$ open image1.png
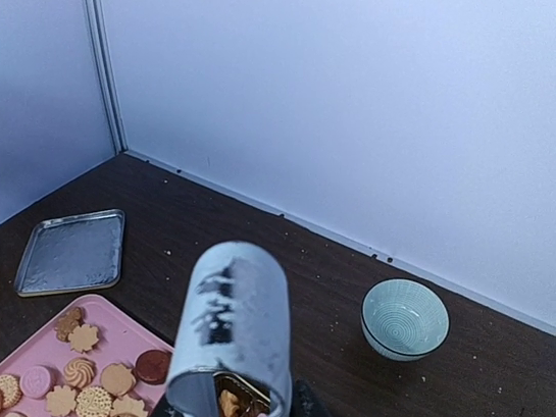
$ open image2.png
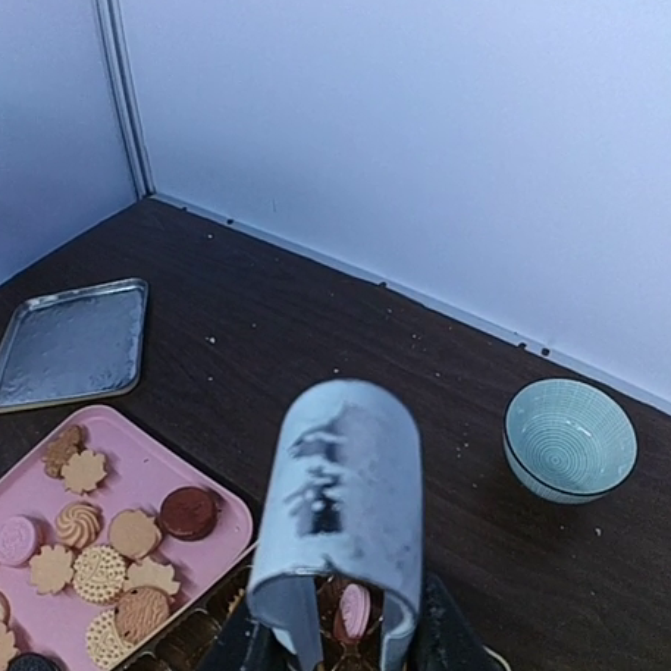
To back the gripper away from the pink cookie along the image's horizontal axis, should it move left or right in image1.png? right
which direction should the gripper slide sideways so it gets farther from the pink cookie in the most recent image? right
